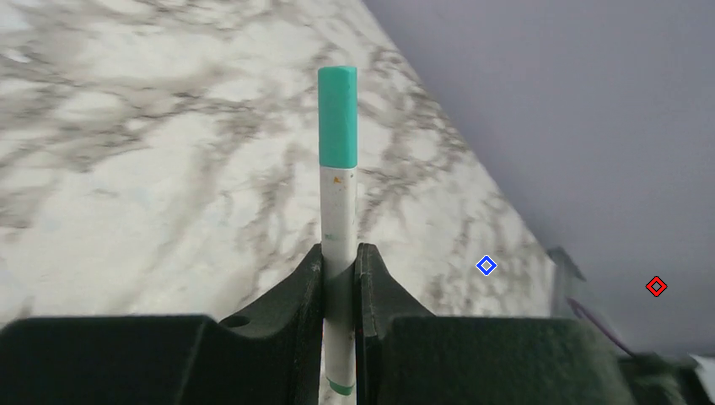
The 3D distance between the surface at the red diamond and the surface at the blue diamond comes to 396 millimeters.
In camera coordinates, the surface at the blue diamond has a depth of 508 millimeters.
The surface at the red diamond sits 657 millimeters from the camera.
